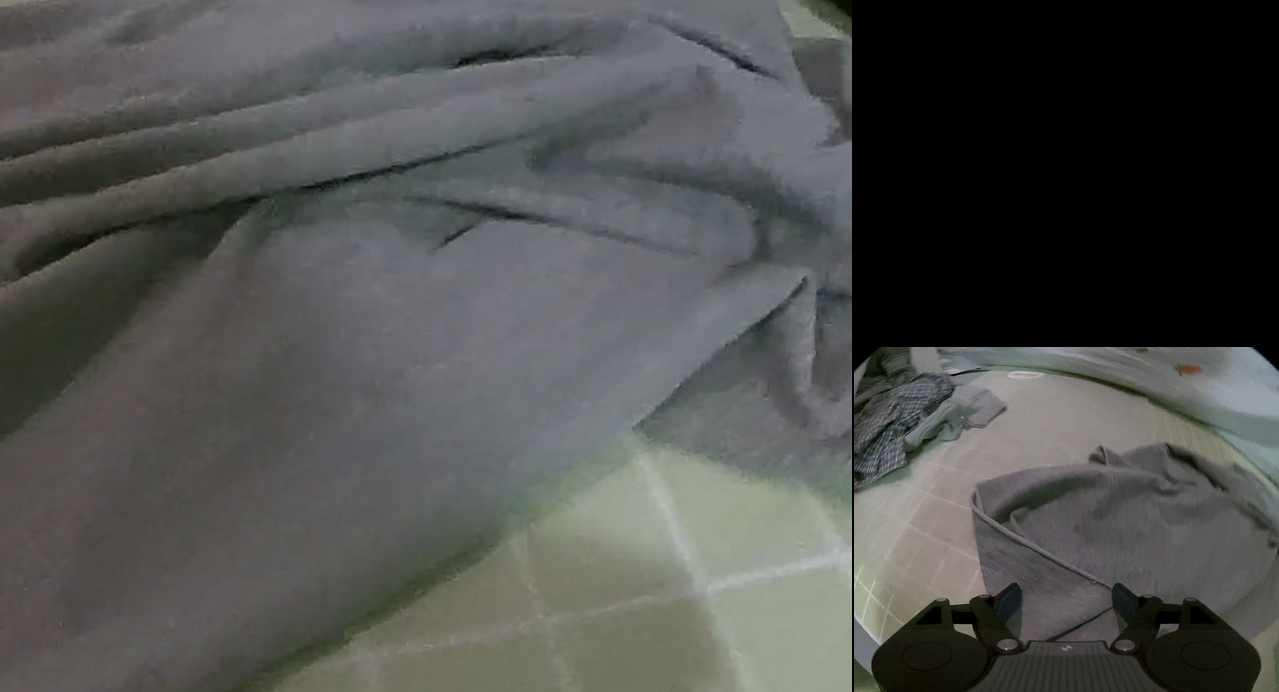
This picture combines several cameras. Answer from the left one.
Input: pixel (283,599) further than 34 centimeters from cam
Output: no
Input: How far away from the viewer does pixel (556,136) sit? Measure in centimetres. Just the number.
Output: 27.4
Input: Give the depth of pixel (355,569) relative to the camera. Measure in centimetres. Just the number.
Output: 18.8
